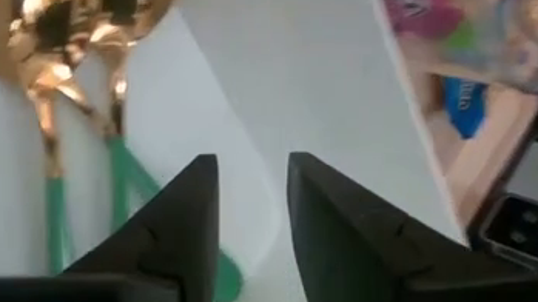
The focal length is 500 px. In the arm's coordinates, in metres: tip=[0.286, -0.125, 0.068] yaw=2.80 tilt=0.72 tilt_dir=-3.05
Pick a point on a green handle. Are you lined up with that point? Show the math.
Green handle: pixel (130, 171)
Where the gripper would land if lowered straight down: (99, 132)
Error right in the picture: about 0.013 m
Error up in the picture: about -0.016 m
Picture right, in the arm's axes = (cos(yaw), sin(yaw)) = (cos(2.80), sin(2.80)) = (-0.942, 0.335)
Picture up, in the arm's axes = (-sin(yaw), cos(yaw)) = (-0.335, -0.942)
Move = error right * picture right + error up * picture up = 0.013 * (-0.942, 0.335) + (-0.016) * (-0.335, -0.942) = (-0.007, 0.019) m
New position = tip + move = (0.286, -0.125) + (-0.007, 0.019) = (0.279, -0.106) m
Distance to move = sqrt((-0.007)^2 + 0.019^2) = 0.02025 m
Lined up (within 0.02 m)? 0.02025 >= 0.02, so no
